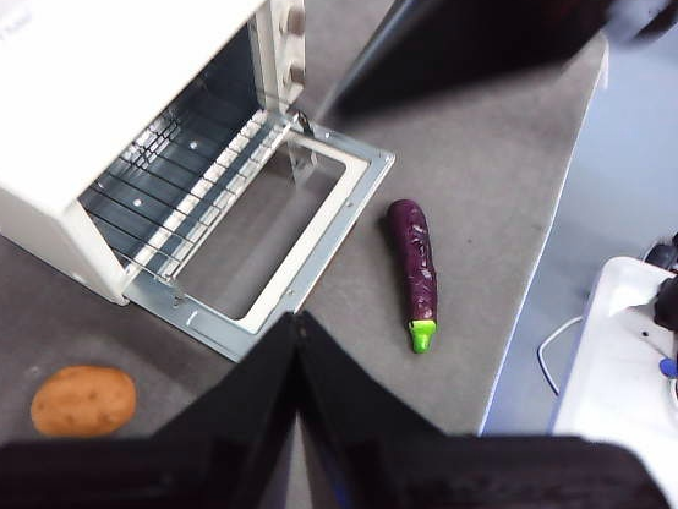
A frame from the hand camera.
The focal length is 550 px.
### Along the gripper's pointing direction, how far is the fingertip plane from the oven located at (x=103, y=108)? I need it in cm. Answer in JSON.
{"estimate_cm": 36.6}

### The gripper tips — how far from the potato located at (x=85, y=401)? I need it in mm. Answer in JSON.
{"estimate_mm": 441}

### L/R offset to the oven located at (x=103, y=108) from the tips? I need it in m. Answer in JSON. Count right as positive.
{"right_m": -0.162}

